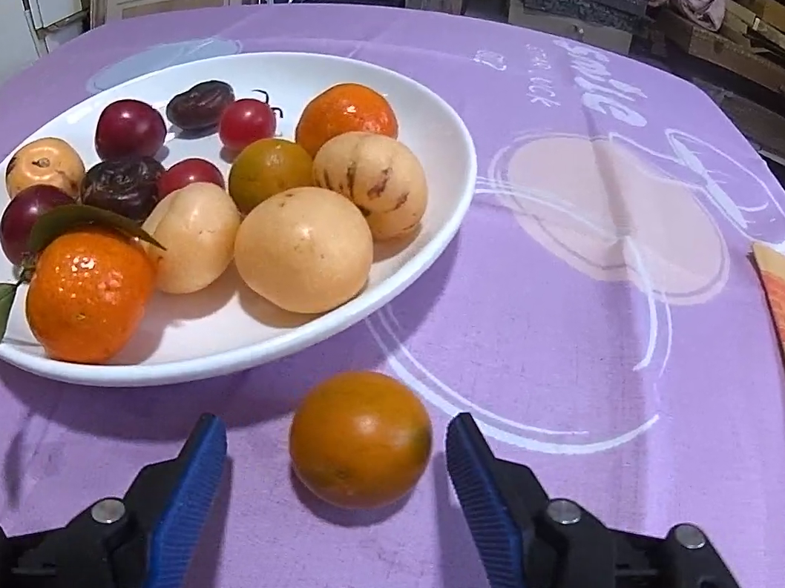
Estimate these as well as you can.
Input: To keep the loose orange at x=360, y=437 from colliding with the leafy mandarin at x=91, y=296, which sideways direction in the image should it not be moved, right or left?
Output: Left
Input: If objects in the photo were listed from top to bottom, which of the loose orange at x=360, y=437 or the leafy mandarin at x=91, y=296 would come earlier?
Output: The leafy mandarin
Input: A scan reads the image's pixels row by row starting from the bottom. Which does it reach first, the loose orange at x=360, y=437 or the leafy mandarin at x=91, y=296?
Output: The loose orange
Input: If I'm looking into the lens and want the loose orange at x=360, y=437 moved next to the leafy mandarin at x=91, y=296, do I move it to my right or left?
Output: Right
